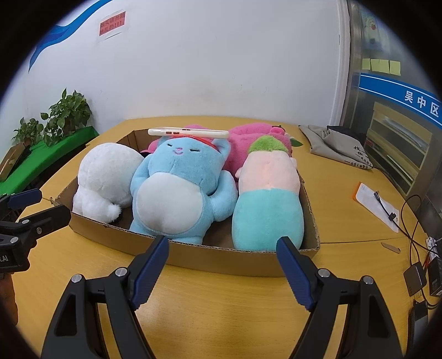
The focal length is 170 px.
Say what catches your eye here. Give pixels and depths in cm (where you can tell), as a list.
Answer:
- cable (385, 210)
- white plush (108, 171): 24.7 cm
- white phone (188, 133): 27.0 cm
- pink plush (248, 133): 35.0 cm
- shallow cardboard box (221, 258): 18.4 cm
- pink-and-teal plush (268, 198): 19.6 cm

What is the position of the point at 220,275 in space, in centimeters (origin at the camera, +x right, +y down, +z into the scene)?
(-0.3, 12.0, 22.1)

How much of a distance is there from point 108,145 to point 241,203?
10.33 inches

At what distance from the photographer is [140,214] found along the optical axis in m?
0.219

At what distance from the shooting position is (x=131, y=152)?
284 mm

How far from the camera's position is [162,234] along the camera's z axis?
221mm

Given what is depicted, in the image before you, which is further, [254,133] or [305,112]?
[305,112]

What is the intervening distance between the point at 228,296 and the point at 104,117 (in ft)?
4.184

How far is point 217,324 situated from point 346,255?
0.246 metres

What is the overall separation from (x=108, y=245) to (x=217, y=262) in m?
0.187

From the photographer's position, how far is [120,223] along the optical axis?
10.93 inches

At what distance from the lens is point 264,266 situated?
0.616 ft

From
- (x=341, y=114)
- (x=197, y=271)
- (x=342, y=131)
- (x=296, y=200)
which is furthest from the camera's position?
(x=341, y=114)

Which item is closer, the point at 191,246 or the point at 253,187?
the point at 191,246

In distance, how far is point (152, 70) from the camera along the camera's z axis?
723 mm

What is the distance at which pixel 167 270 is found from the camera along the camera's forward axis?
0.729 feet

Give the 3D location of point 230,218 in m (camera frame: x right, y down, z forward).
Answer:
(0.016, 0.049, 0.296)

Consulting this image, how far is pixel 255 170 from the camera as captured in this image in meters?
0.223
